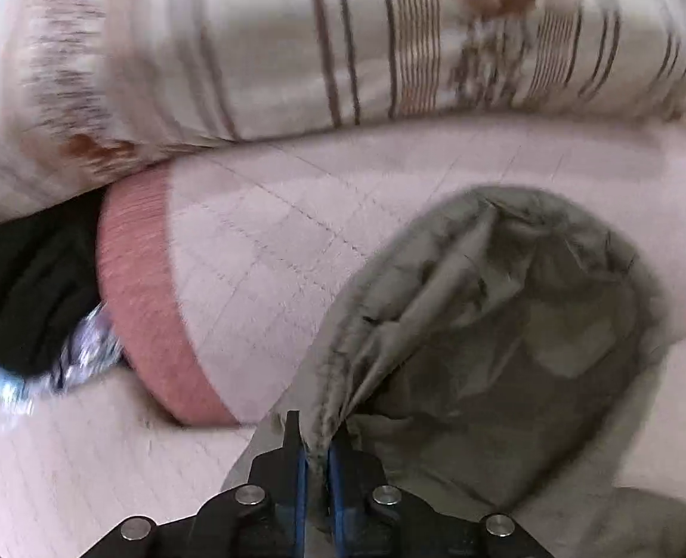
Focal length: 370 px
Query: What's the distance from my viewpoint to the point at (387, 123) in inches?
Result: 10.1
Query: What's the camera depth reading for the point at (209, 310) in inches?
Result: 10.0
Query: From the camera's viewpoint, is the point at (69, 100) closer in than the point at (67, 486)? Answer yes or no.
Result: Yes
